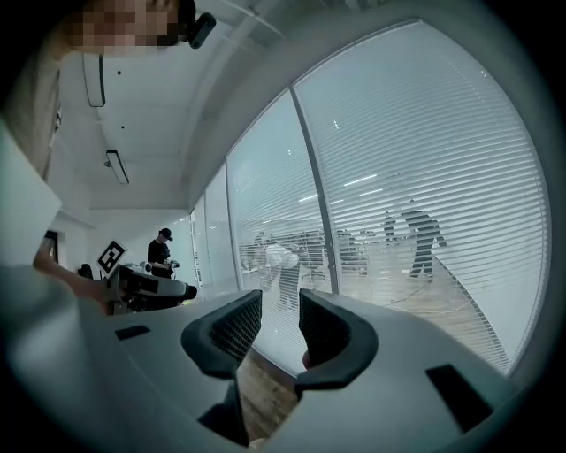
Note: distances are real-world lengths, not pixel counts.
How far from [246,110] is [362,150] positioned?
1303 millimetres

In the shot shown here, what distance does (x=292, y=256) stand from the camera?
863mm

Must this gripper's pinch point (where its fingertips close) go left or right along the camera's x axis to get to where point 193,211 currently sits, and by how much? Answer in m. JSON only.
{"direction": "left", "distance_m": 2.283}

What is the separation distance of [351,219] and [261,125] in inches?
45.36

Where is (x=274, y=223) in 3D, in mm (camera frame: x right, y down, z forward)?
(-47, -8, 976)

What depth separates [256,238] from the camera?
114.3 centimetres

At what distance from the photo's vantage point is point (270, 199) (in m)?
1.003

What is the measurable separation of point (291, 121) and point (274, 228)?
0.801 meters

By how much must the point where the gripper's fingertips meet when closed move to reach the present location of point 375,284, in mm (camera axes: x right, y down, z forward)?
(450, 229, 412)

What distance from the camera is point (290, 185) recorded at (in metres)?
0.857

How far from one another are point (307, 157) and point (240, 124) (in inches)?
44.41

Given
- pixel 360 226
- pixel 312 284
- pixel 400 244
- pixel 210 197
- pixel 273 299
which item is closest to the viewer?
pixel 400 244

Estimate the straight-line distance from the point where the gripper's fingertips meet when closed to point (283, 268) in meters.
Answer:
0.856

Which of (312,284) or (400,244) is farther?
(312,284)

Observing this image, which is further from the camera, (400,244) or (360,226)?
(360,226)

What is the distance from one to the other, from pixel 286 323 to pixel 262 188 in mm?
1099

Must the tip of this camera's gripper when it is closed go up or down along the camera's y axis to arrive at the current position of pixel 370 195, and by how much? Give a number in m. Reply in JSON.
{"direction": "up", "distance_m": 0.188}

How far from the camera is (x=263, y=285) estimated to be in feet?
3.558

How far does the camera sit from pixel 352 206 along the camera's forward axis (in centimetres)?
60.2

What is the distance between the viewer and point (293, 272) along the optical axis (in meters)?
0.859

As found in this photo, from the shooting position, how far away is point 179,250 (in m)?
2.782

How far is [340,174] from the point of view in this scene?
63.2 centimetres

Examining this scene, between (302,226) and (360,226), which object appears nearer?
(360,226)

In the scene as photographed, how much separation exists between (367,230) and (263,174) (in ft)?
2.832

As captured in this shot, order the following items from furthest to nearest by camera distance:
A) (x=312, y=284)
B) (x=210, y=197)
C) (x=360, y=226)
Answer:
(x=210, y=197) → (x=312, y=284) → (x=360, y=226)

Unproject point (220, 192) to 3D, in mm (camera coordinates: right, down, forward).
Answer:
(-840, -447, 1739)

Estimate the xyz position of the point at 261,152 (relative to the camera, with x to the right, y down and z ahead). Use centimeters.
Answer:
(-17.2, -62.7, 107.4)
